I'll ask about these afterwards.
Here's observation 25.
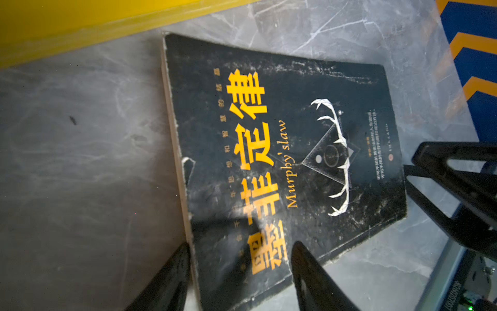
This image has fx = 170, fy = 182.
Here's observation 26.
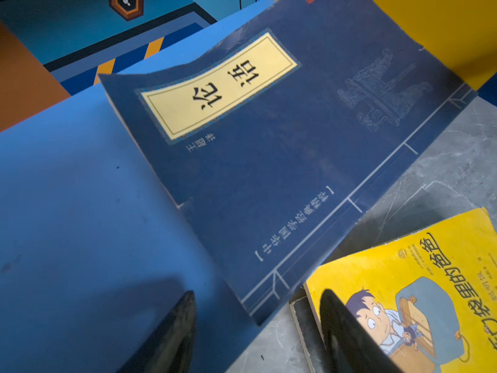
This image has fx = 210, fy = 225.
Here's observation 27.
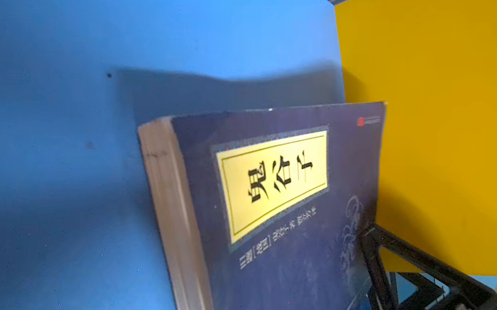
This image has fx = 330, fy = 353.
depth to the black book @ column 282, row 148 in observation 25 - 118 millimeters
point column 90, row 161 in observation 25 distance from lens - 91 millimeters
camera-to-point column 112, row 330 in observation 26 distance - 102 millimeters
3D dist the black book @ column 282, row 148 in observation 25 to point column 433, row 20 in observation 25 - 380 millimeters
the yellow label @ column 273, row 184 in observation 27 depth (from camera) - 129 millimeters
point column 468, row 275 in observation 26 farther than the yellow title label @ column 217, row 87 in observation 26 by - 76 millimeters
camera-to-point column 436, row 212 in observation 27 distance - 229 millimeters
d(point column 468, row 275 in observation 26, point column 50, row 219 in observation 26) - 350 millimeters
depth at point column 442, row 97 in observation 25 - 269 millimeters
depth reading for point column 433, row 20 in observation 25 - 281 millimeters
